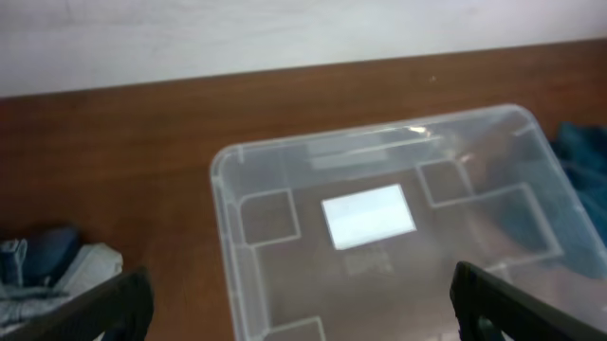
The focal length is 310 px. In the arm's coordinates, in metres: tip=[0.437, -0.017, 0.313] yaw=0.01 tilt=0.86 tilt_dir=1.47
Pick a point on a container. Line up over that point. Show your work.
Container: at (357, 207)
Going straight down, the gripper lands at: (271, 294)
Offset right in the picture ≈ 0.119 m
Offset up in the picture ≈ 0.118 m
Picture right, in the arm's axes = (cos(yaw), sin(yaw)) = (cos(0.01), sin(0.01)) = (1.000, 0.010)
Picture up, in the arm's axes = (-sin(yaw), cos(yaw)) = (-0.010, 1.000)
Move = offset right × picture right + offset up × picture up = 0.119 × (1.000, 0.010) + 0.118 × (-0.010, 1.000) = (0.118, 0.119) m
New position = tip + move = (0.437, -0.017) + (0.118, 0.119) = (0.555, 0.102) m
Length of the move = √(0.118² + 0.119²) = 0.168 m
Lined up before moving (within 0.02 m)? 0.168 ≥ 0.02, so no
